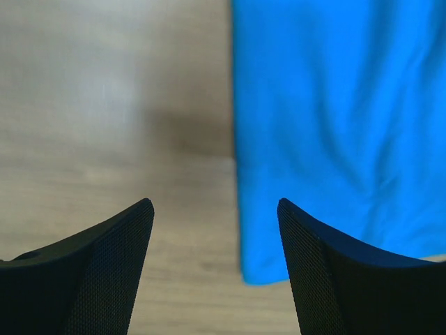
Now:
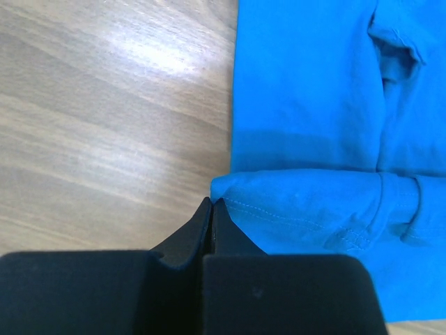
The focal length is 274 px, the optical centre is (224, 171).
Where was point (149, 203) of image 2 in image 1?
[138, 44]
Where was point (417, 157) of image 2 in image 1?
out of view
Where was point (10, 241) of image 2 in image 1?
out of view
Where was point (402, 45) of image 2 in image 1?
out of view
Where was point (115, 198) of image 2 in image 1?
[91, 41]
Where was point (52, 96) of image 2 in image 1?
out of view
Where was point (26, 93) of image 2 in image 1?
out of view
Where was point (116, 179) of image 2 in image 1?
[85, 9]
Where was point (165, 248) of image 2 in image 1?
on the gripper
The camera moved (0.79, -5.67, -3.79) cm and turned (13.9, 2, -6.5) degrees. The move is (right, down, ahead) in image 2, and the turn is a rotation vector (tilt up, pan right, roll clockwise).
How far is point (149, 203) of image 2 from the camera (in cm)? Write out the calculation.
Match in image 1: (138, 44)
Lens distortion: small
Without the rotation = (138, 44) rotated by (-13.9, -2, 6.5) degrees = (145, 108)
Parallax in y = 108 - 203 = -95 px
Pixels from centre = 108 - 171 = -63 px
Depth = (focal length * move down - pixels from centre * move ahead) / parallax = (274 * (-5.67) - (-63) * (-3.79)) / (-95) = (-1553.58 - 238.77) / (-95) = -1792.35 / (-95) = 18.9 cm
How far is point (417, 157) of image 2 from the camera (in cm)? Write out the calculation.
Match in image 1: out of view, so can't triangulate
Depth by eye ≈ 18.6 cm
